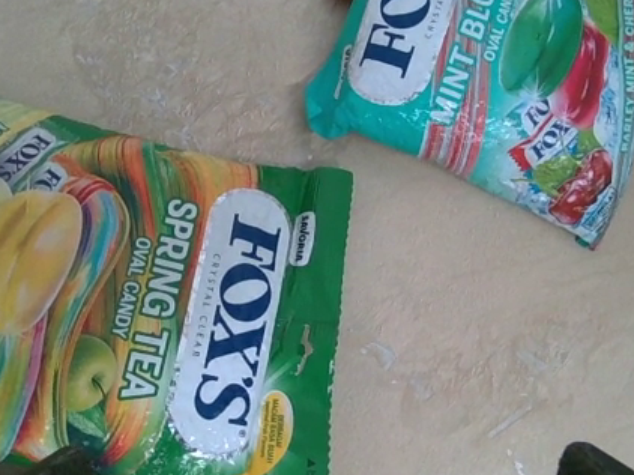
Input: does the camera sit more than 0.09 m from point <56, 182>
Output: yep
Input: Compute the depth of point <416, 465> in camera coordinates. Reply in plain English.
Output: Judging by eye, point <416, 465> is 0.236 m from the camera.
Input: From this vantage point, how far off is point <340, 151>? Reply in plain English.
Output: In camera coordinates, point <340, 151> has a depth of 0.262 m.
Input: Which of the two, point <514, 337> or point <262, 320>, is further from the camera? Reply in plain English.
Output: Checking point <514, 337> against point <262, 320>, the farther from the camera turns out to be point <514, 337>.
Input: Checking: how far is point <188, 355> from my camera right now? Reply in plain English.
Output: From where the picture was taken, point <188, 355> is about 0.196 m away.
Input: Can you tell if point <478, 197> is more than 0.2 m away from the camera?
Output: yep
